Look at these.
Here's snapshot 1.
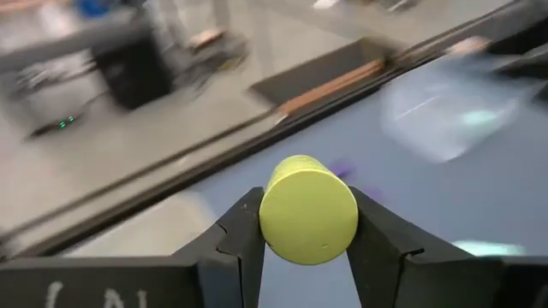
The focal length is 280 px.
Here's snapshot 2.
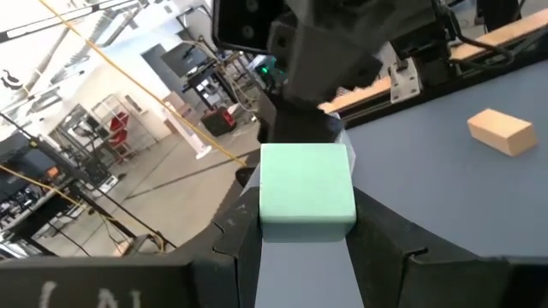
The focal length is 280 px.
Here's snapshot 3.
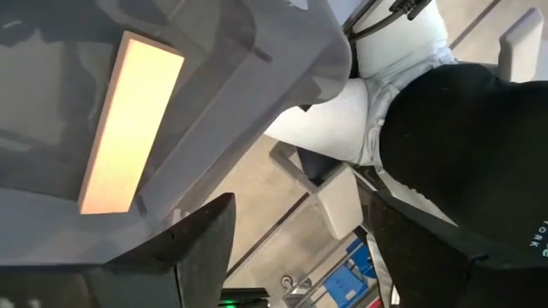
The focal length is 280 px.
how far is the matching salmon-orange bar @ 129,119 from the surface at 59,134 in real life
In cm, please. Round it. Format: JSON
{"result_cm": 5}

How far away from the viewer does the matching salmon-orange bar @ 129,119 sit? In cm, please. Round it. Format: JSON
{"result_cm": 16}

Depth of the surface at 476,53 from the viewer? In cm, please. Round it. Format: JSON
{"result_cm": 167}

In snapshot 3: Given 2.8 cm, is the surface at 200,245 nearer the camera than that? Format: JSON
{"result": false}

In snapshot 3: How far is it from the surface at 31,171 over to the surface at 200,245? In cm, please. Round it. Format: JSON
{"result_cm": 17}

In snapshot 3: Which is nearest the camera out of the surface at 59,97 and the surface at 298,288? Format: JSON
{"result": "surface at 59,97"}

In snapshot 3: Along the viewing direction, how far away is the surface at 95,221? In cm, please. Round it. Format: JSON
{"result_cm": 19}

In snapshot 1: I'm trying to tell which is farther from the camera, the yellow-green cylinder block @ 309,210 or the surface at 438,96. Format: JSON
{"result": "surface at 438,96"}

